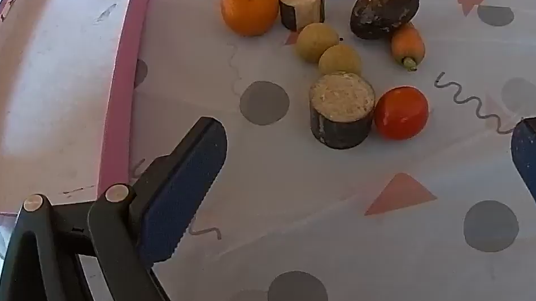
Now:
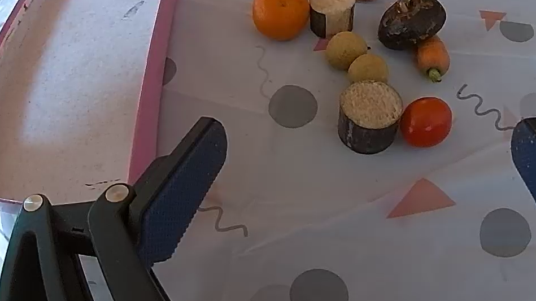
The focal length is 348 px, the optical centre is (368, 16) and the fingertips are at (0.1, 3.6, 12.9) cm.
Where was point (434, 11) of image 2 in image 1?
out of view
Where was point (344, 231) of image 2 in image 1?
[320, 231]
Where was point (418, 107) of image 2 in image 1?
[392, 98]
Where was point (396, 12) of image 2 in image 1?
[367, 1]
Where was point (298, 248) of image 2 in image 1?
[273, 250]
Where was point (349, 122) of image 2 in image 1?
[319, 116]
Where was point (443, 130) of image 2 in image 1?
[419, 121]
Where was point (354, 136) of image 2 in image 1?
[325, 131]
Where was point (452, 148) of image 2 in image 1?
[431, 140]
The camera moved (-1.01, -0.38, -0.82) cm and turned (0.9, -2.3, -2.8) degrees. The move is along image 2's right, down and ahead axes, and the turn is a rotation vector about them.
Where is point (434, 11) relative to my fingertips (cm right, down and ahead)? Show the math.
In image 1: out of view, so can't triangulate
Depth: about 23.3 cm
Right of the camera = (x - centre x) * depth / focal length = (434 - 368) * 23.3 / 348 = 4.4 cm
Down from the camera = (y - centre y) * depth / focal length = (11 - 16) * 23.3 / 348 = -0.3 cm
From the fingertips = (right, down, depth) - fingertips = (4.4, -0.3, 23.3) - (0.1, 3.6, 12.9) = (4.3, -3.9, 10.4) cm
Between the fingers? no
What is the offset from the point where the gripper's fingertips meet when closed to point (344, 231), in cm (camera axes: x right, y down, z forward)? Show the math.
In image 1: (320, 231)
Lens distortion: too large to triangulate
Depth: about 14.7 cm
Right of the camera: about -1.2 cm
Down from the camera: about 10.5 cm
From the fingertips = (right, down, depth) - fingertips = (-1.2, 10.5, 14.7) - (0.1, 3.6, 12.9) = (-1.3, 6.9, 1.8) cm
Between the fingers? no
